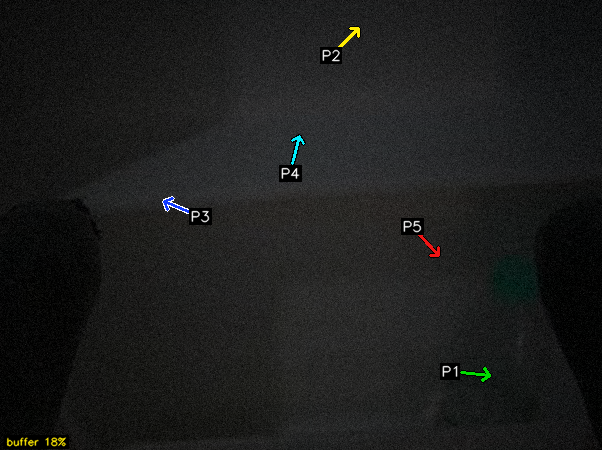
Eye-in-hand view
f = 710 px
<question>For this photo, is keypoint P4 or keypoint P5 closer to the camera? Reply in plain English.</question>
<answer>keypoint P4</answer>
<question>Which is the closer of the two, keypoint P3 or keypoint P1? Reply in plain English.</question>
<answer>Keypoint P3.</answer>
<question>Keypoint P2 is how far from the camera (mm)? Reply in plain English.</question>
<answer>372 millimeters from the camera.</answer>
